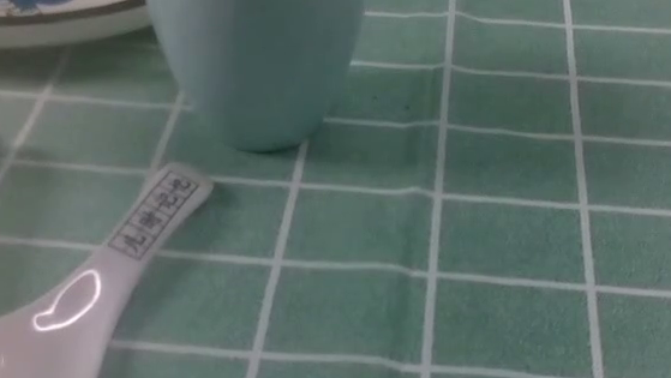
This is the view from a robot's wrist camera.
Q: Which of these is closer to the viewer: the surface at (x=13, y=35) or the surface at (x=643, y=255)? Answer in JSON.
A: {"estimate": "surface at (x=643, y=255)"}
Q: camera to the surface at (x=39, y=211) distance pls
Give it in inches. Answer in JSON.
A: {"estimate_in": 14.1}
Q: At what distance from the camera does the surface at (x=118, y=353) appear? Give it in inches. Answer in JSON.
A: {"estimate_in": 12.1}
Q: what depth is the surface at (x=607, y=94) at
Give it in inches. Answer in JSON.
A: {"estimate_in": 16.3}
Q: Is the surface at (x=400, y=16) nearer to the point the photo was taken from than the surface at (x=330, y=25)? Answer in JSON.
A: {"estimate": false}
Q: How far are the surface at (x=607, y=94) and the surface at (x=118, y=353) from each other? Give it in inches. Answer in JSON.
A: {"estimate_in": 8.4}
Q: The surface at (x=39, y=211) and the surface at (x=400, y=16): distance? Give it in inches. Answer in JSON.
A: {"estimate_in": 7.0}
